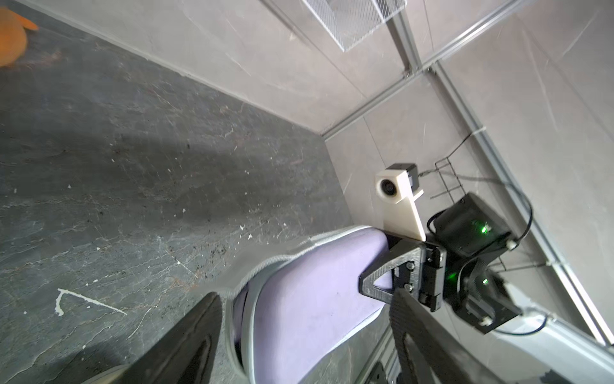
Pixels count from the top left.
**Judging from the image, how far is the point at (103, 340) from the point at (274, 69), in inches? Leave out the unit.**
22.8

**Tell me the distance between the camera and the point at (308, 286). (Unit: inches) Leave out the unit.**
6.2

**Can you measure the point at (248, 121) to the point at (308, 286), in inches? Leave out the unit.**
20.0

